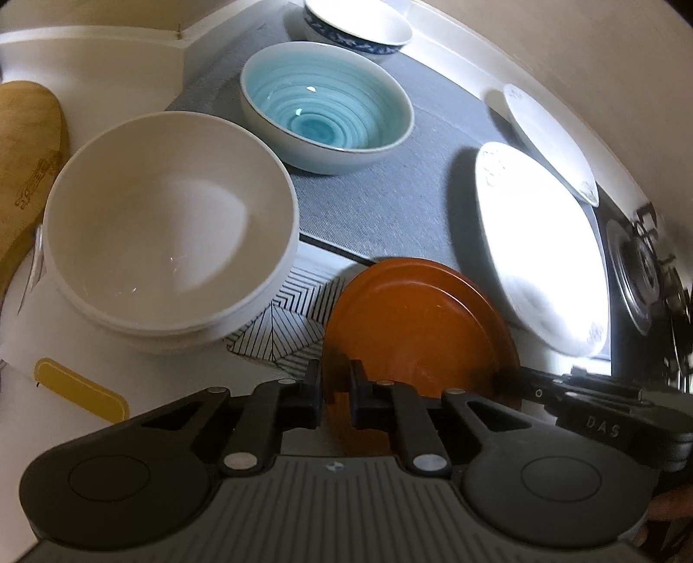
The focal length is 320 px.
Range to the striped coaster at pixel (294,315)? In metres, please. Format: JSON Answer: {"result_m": 0.18}
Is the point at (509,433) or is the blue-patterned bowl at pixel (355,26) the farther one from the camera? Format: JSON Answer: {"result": "blue-patterned bowl at pixel (355,26)"}
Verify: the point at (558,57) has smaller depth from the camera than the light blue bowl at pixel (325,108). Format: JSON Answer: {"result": false}
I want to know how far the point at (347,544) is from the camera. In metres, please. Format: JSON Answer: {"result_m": 0.04}
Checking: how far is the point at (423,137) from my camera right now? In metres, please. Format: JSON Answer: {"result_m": 0.28}
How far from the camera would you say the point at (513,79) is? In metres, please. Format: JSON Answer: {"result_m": 0.41}
